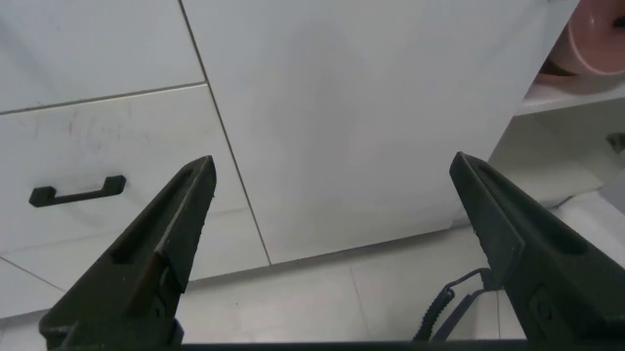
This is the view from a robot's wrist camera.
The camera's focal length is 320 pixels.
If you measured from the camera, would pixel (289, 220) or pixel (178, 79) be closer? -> Pixel (178, 79)
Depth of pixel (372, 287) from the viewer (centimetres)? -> Approx. 71.9 centimeters
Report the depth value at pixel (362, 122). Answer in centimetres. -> Approx. 38.6 centimeters
